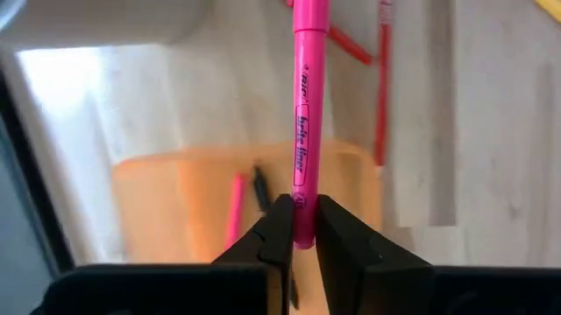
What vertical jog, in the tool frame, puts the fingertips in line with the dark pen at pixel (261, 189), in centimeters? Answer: 5.4 cm down
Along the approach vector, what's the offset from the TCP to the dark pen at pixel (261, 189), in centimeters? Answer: 12.9 cm
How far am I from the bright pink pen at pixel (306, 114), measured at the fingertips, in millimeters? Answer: 39 mm
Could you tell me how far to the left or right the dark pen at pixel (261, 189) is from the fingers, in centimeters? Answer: 2.9 cm to the left
